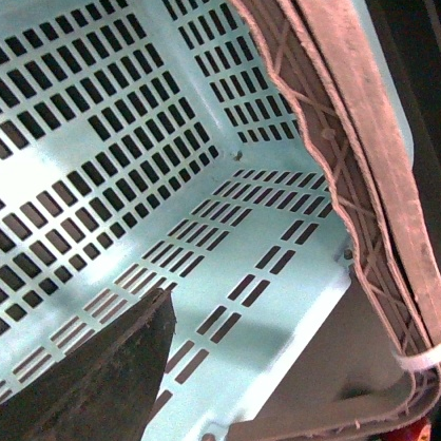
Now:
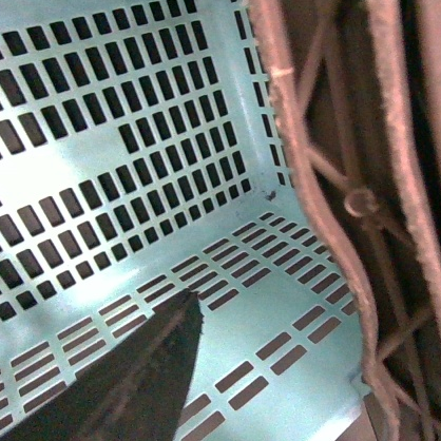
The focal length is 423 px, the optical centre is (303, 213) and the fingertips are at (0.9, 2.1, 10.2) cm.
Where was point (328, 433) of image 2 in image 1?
[326, 299]
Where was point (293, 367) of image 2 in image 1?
[287, 265]
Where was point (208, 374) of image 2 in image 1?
[219, 292]
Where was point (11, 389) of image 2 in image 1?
[57, 355]
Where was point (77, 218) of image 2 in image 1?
[73, 206]
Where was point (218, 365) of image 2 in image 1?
[226, 284]
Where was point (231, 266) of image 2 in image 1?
[218, 216]
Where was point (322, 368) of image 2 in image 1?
[311, 259]
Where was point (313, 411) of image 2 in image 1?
[310, 288]
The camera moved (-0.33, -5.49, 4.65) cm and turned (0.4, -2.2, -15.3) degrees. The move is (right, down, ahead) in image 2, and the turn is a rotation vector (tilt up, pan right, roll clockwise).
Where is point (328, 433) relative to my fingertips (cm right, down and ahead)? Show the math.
In image 1: (326, 299)
Lens distortion: small
With the camera's turn undone = (326, 299) rotated by (-0.4, 2.2, 15.3) degrees = (318, 307)
Shift in y = 307 − 433 = -126 px
Pixels from centre = 307 − 213 = 94 px
Depth = (focal length × move down − pixels from centre × move ahead) ÷ shift = (423 × (-5.49) − 94 × 4.65) ÷ (-126) = (-2322.27 − 437.1) ÷ (-126) = -2759.37 ÷ (-126) = 21.9 cm
Right of the camera = (x − centre x) × depth ÷ focal length = (328 − 303) × 21.9 ÷ 423 = 1.3 cm
Down from the camera = (y − centre y) × depth ÷ focal length = (433 − 213) × 21.9 ÷ 423 = 11.4 cm
From the fingertips = (right, down, depth) − fingertips = (1.3, 11.4, 21.9) − (0.9, 2.1, 10.2) = (0.4, 9.3, 11.7) cm
Between the fingers? no
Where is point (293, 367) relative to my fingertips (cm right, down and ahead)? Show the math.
In image 1: (287, 265)
Lens distortion: small
With the camera's turn undone = (287, 265) rotated by (-0.4, 2.2, 15.3) degrees = (290, 264)
Shift in y = 264 − 367 = -103 px
Pixels from centre = 264 − 213 = 51 px
Depth = (focal length × move down − pixels from centre × move ahead) ÷ shift = (423 × (-5.49) − 51 × 4.65) ÷ (-103) = (-2322.27 − 237.15) ÷ (-103) = -2559.42 ÷ (-103) = 24.8 cm
Right of the camera = (x − centre x) × depth ÷ focal length = (293 − 303) × 24.8 ÷ 423 = -0.6 cm
Down from the camera = (y − centre y) × depth ÷ focal length = (367 − 213) × 24.8 ÷ 423 = 9.0 cm
From the fingertips = (right, down, depth) − fingertips = (-0.6, 9.0, 24.8) − (0.9, 2.1, 10.2) = (-1.5, 6.9, 14.6) cm
Between the fingers? no
